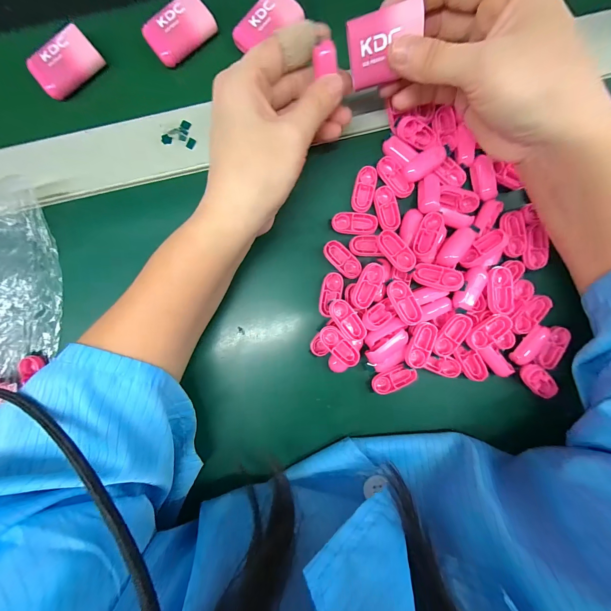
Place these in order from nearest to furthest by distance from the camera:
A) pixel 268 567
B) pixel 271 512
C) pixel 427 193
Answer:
pixel 268 567
pixel 271 512
pixel 427 193

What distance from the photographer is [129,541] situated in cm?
11.9

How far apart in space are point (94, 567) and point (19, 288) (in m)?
0.205

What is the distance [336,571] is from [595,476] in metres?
0.148

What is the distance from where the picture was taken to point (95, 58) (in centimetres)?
22.8

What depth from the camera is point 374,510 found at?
17.0 cm

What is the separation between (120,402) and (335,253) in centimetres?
16.8

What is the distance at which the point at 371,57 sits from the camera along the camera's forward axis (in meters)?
0.174

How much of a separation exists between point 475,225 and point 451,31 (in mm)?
122

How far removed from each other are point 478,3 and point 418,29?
0.032 meters

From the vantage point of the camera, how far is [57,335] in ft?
0.752

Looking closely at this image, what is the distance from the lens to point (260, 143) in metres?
0.157

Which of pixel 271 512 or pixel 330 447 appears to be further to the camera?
pixel 330 447

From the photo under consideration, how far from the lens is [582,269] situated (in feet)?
0.646

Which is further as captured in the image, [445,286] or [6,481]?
[445,286]

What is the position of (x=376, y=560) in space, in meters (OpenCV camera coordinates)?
(0.036, 0.130, 0.149)

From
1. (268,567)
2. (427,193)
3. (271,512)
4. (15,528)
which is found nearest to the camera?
(15,528)

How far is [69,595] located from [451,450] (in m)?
0.225

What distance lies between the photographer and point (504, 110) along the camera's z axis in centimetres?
15.7

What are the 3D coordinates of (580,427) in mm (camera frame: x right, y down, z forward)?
(181, 81, 192)

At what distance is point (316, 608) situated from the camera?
0.438 feet

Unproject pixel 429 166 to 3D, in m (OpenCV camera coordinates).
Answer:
(0.089, -0.101, 0.210)

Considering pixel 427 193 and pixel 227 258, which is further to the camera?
pixel 427 193
